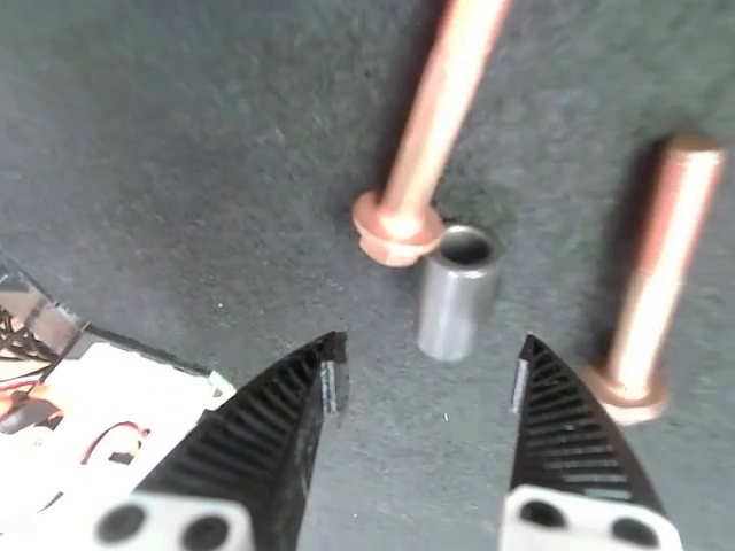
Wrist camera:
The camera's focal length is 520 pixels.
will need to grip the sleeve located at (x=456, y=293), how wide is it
1.9 cm
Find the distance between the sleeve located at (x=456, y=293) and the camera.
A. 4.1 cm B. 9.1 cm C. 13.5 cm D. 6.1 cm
C
